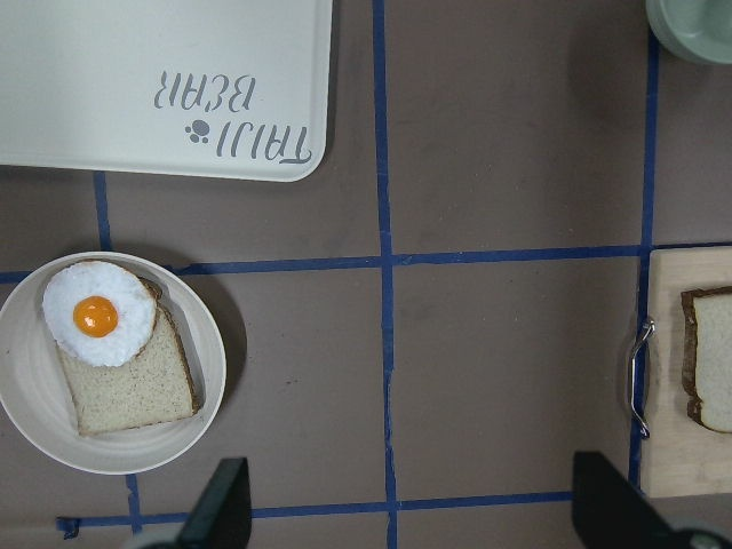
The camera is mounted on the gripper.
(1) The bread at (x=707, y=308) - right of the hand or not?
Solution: yes
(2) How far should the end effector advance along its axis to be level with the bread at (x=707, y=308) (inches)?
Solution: 11.9 inches forward.
